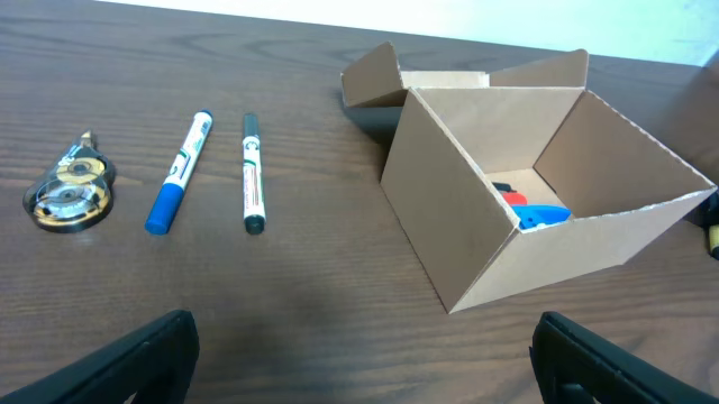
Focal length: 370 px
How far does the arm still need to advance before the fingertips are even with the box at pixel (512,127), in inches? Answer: 10.3 in
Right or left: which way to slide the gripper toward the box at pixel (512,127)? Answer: right
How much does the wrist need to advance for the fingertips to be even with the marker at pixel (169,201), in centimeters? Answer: 16.5 cm
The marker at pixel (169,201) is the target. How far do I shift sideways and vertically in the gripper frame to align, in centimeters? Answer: 13.9 cm left / 4.2 cm down
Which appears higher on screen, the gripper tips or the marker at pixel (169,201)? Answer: the marker at pixel (169,201)
